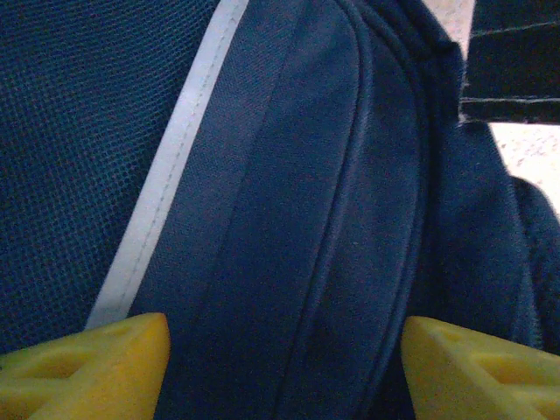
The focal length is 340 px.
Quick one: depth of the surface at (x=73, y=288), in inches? Maybe 3.3 in.
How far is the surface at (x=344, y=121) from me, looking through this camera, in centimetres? Approximately 11.6 cm.
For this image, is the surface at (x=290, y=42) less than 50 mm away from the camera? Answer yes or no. No.
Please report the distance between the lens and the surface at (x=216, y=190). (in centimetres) Roughly 10.3 cm from the viewpoint.
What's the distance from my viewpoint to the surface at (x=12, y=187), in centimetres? I'd estimate 8.4 cm.
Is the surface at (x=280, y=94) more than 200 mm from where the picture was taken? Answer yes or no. No.
